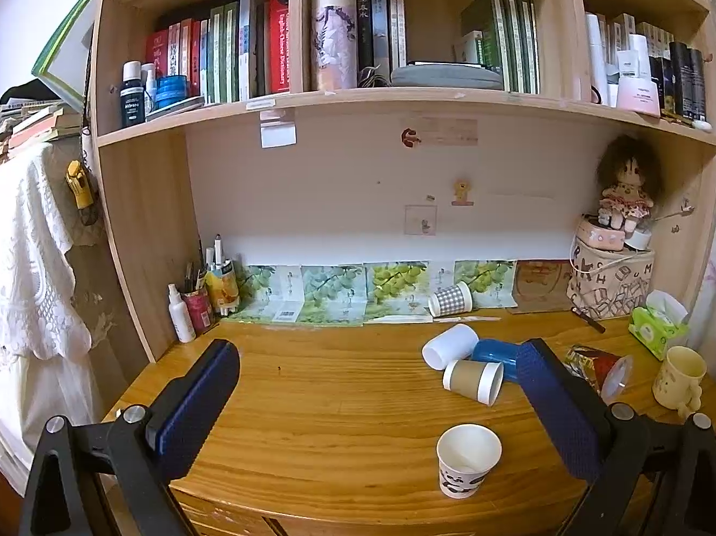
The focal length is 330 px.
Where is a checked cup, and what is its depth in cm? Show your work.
Pixel: (451, 300)
Edges: (428, 306), (472, 295)
Size in pixels = sqrt((472 - 428)^2 + (306 - 295)^2) = 45 px
Physical size ≈ 10.0 cm
Depth = focal length * physical size / size in pixels = 330 * 10.0 / 45 = 73.3 cm
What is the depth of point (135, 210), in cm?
51.5
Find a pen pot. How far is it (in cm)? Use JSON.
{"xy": [201, 299], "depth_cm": 66.3}
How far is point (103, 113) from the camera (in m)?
0.395
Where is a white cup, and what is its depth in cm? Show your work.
Pixel: (450, 345)
Edges: (425, 362), (476, 333)
Size in pixels = sqrt((476 - 425)^2 + (362 - 333)^2) = 59 px
Physical size ≈ 10.4 cm
Depth = focal length * physical size / size in pixels = 330 * 10.4 / 59 = 58.2 cm
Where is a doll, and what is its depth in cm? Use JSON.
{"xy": [626, 203], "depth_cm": 58.5}
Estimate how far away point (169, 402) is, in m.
0.071
